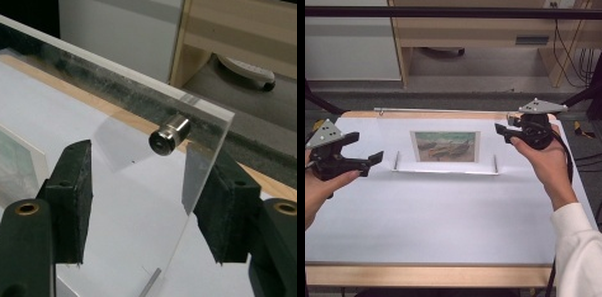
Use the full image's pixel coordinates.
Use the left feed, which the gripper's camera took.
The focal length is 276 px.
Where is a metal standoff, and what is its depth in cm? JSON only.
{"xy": [168, 135], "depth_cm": 7.5}
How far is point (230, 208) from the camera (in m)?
0.07
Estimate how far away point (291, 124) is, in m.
1.43
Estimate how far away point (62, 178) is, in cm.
7.6
